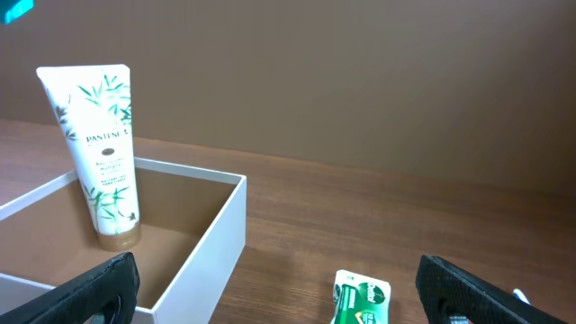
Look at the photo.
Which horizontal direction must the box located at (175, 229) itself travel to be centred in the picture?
right
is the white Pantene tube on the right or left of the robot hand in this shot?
left
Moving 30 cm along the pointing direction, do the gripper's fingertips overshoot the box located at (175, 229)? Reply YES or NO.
YES
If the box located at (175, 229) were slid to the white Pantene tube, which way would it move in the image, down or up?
up
